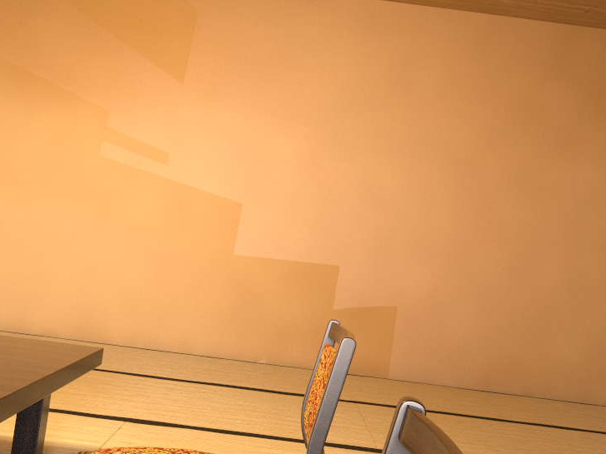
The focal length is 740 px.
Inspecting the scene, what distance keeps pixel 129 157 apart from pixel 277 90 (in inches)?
42.3

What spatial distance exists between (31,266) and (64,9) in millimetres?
1721

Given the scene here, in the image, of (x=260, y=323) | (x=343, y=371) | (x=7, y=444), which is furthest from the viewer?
(x=260, y=323)

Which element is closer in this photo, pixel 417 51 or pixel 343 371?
pixel 343 371

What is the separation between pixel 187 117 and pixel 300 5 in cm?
107

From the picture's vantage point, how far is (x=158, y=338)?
482cm

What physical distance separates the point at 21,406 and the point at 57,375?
0.24 meters

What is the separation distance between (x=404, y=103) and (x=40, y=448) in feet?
11.4

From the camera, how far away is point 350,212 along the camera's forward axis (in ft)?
16.0

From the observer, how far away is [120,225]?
15.9 feet

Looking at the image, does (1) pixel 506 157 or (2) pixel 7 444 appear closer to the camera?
(2) pixel 7 444

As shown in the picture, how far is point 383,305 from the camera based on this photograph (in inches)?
192

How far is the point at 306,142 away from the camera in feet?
16.1

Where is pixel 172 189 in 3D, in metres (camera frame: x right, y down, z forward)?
(-0.86, -0.25, 4.87)

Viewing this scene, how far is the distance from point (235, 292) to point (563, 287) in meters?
2.16

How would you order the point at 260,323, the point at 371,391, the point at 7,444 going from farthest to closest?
the point at 260,323 > the point at 371,391 > the point at 7,444

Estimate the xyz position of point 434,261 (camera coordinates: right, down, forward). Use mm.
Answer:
(870, 225, 4891)

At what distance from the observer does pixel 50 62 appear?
4885mm

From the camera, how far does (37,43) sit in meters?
4.89

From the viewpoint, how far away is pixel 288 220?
16.0ft

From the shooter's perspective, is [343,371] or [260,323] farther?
[260,323]

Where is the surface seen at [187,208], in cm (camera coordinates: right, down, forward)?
(-76, -12, 487)

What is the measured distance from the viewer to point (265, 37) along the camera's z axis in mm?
4926
